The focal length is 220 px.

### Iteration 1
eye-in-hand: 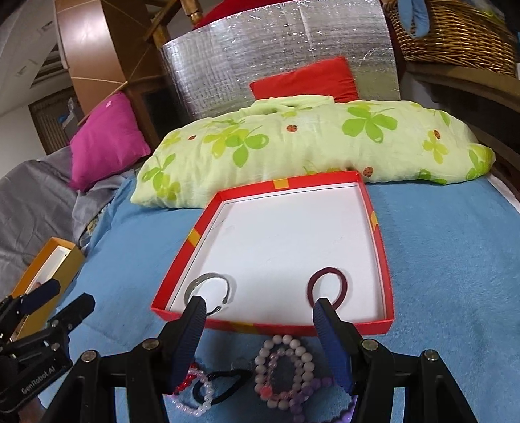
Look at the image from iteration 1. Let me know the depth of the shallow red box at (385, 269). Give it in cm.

Around 19 centimeters.

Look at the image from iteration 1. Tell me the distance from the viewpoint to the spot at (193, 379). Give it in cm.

It's 17 centimeters away.


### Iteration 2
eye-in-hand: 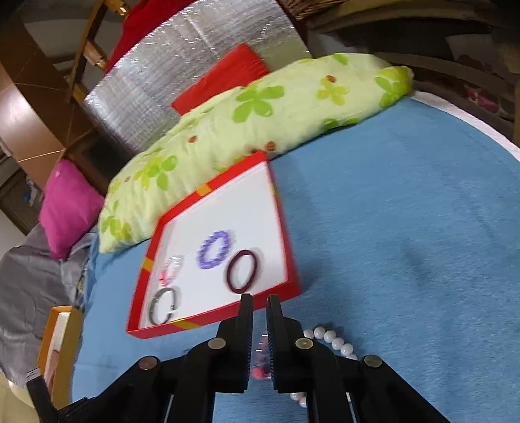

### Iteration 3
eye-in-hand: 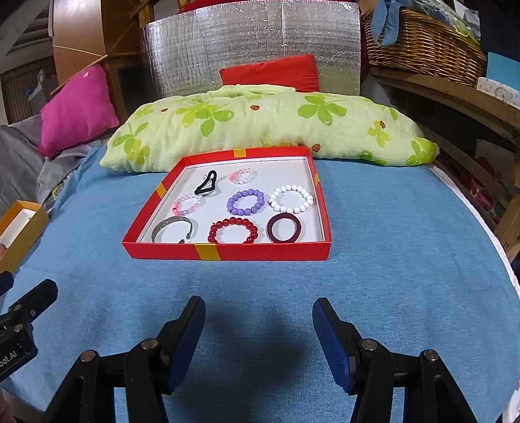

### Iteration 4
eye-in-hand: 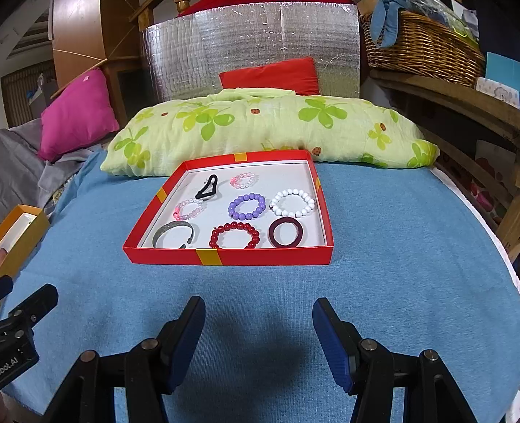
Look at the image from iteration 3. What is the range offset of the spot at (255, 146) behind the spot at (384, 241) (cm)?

Around 19 centimeters deeper.

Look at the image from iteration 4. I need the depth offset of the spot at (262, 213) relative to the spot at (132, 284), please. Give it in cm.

Roughly 8 centimeters farther from the camera.

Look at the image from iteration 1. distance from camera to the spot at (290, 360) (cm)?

About 17 centimeters.

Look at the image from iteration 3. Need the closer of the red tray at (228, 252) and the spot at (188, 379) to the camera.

The nearer one is the spot at (188, 379).

